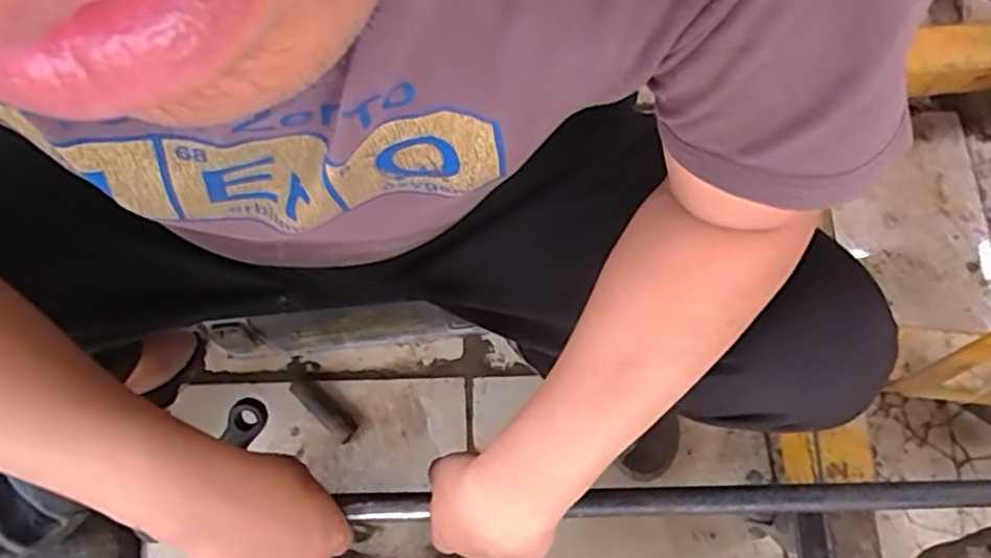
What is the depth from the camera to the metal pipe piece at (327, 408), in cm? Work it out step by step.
Edges: (293, 381), (351, 437)
Real size parallel to the image plane ≈ 10.4 cm
Size in pixels = √((351 − 293)² + (437 − 381)²) = 81 px
Focal length ≈ 680 px
Distance = focal length × real size ÷ size in pixels = 680 × 10.4 ÷ 81 = 87.3 cm
